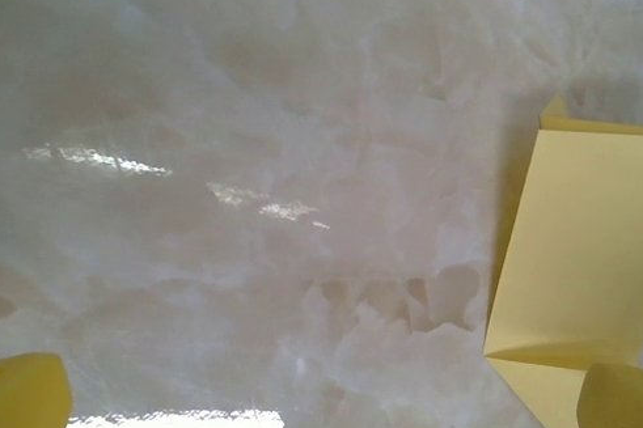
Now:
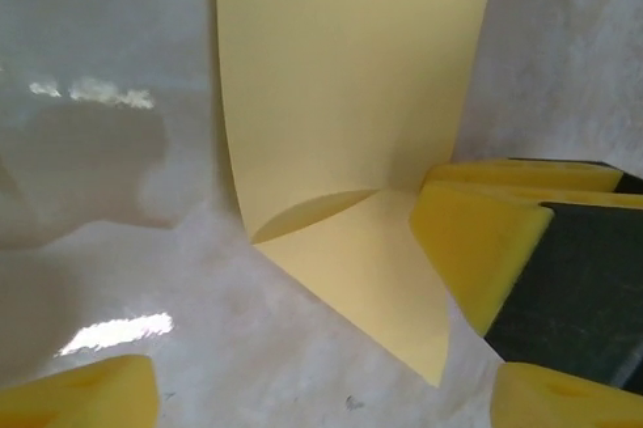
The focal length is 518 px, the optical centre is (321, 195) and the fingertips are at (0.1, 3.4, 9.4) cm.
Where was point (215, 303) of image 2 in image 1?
[480, 377]
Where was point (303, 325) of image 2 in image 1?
[516, 405]
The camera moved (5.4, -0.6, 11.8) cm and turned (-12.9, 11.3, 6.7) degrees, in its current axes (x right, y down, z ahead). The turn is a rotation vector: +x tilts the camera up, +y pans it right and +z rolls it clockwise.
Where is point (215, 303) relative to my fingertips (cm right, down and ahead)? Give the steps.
In image 1: (480, 377)
Lens distortion: small
Corrected for the turn = (480, 377) rotated by (12.9, -11.3, -6.7) degrees = (380, 237)
Disparity in x = 380 - 215 = 165 px
Pixels from centre = 380 - 321 = 59 px
Depth = (focal length * move right - pixels from centre * move ahead) / disparity = (518 * 5.4 - 59 * 11.8) / 165 = (2797.2 - 696.2) / 165 = 2101 / 165 = 12.7 cm
Right of the camera = (x - centre x) * depth / focal length = (215 - 321) * 12.7 / 518 = -2.6 cm
Down from the camera = (y - centre y) * depth / focal length = (303 - 195) * 12.7 / 518 = 2.6 cm
Offset = (right, down, depth) - fingertips = (-2.6, 2.6, 12.7) - (0.1, 3.4, 9.4) = (-2.7, -0.8, 3.3) cm
Is that point where the fingertips would close? no
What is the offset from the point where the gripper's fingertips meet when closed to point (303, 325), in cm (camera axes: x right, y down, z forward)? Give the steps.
In image 1: (516, 405)
Lens distortion: small
Corrected for the turn = (516, 405) rotated by (12.9, -11.3, -6.7) degrees = (412, 256)
Disparity in x = 412 - 303 = 109 px
Pixels from centre = 412 - 321 = 91 px
Depth = (focal length * move right - pixels from centre * move ahead) / disparity = (518 * 5.4 - 91 * 11.8) / 109 = (2797.2 - 1073.8) / 109 = 1723.4 / 109 = 15.8 cm
Right of the camera = (x - centre x) * depth / focal length = (303 - 321) * 15.8 / 518 = -0.5 cm
Down from the camera = (y - centre y) * depth / focal length = (325 - 195) * 15.8 / 518 = 4.0 cm
Offset = (right, down, depth) - fingertips = (-0.5, 4.0, 15.8) - (0.1, 3.4, 9.4) = (-0.6, 0.6, 6.4) cm
Is that point where the fingertips would close? no
